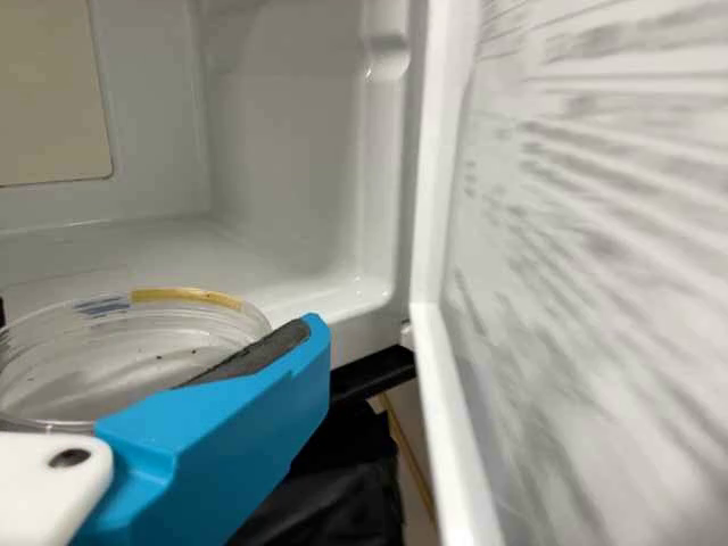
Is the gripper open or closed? The gripper is open, with its jaws apart around the clear round container.
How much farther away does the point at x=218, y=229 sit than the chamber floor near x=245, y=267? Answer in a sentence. From the viewpoint, the point at x=218, y=229 is farther than the chamber floor near x=245, y=267 by approximately 72 millimetres.
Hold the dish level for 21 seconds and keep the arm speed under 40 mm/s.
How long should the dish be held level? The dish should be held level for 21 seconds.
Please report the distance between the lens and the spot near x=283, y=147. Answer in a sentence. The camera is separated from the spot near x=283, y=147 by 368 millimetres.
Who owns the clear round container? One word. Unknown
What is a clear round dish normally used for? Holding small items or samples
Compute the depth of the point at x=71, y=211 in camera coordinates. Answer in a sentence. The image puts the point at x=71, y=211 at a depth of 435 millimetres.
